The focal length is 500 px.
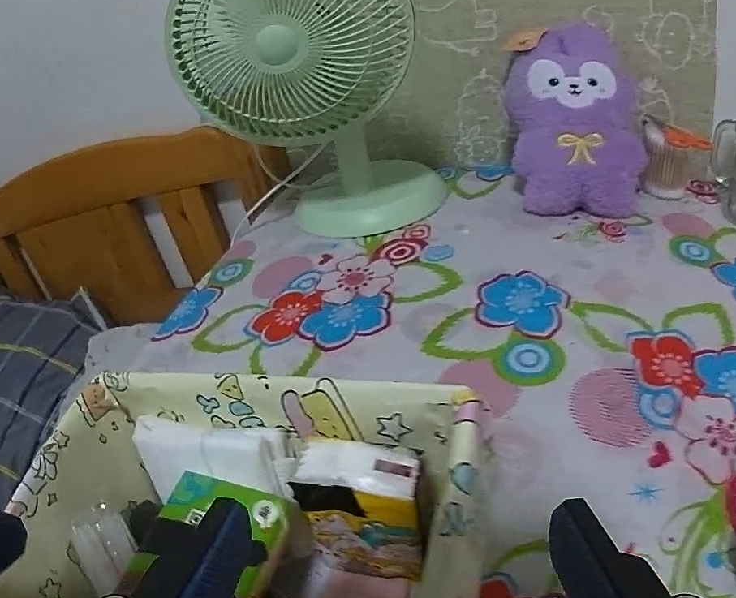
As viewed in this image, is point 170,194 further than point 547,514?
Yes

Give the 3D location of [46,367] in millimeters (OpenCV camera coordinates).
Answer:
(-568, 97, 746)

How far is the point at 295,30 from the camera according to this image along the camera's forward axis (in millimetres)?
354

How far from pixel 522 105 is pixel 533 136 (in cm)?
3.9

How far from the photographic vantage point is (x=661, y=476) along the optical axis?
0.736 ft

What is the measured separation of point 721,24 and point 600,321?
0.42 metres

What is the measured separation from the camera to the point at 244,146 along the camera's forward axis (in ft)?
2.10

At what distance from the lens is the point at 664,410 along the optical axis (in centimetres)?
25.9

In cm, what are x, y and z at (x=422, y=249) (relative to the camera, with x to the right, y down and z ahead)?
(5.0, -4.6, 46.2)

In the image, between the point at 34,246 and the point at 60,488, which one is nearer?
the point at 60,488

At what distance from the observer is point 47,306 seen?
85.7 cm

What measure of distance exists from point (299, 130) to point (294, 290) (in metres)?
0.15

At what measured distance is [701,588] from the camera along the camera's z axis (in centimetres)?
16.8

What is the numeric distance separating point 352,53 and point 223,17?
0.374 feet

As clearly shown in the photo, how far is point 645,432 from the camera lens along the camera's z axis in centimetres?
25.0

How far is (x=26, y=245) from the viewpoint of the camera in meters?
0.91

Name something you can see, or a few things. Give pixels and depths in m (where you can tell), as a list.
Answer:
- green desk fan [288,57]: 0.367 m
- purple plush toy [576,121]: 0.433 m
- pale yellow fabric storage box [460,471]: 0.150 m
- yellow cartoon pack [370,527]: 0.179 m
- green tissue pack [207,494]

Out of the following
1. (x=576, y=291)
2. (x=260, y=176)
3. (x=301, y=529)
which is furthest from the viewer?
(x=260, y=176)
